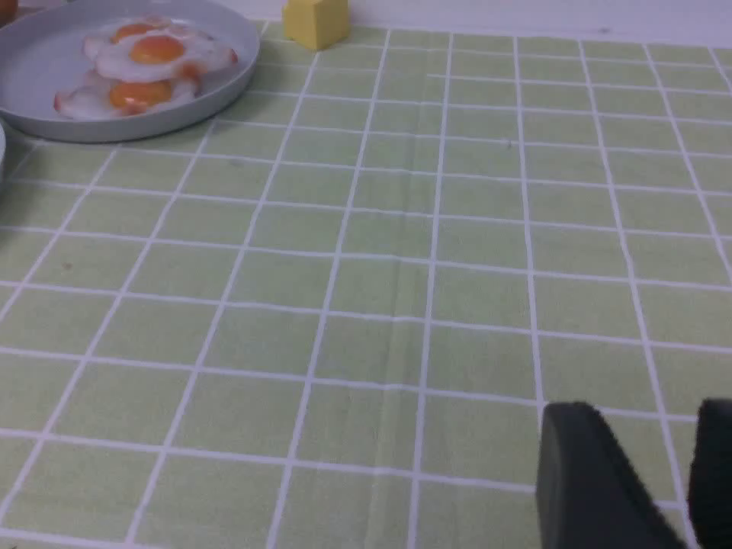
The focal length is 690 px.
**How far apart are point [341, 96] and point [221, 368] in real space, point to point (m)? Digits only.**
0.236

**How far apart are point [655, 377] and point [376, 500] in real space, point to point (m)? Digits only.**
0.130

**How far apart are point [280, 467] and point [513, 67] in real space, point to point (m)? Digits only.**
0.348

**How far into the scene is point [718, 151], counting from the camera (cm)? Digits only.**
41.3

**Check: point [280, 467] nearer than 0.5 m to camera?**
yes

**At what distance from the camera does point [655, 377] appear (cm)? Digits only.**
28.8

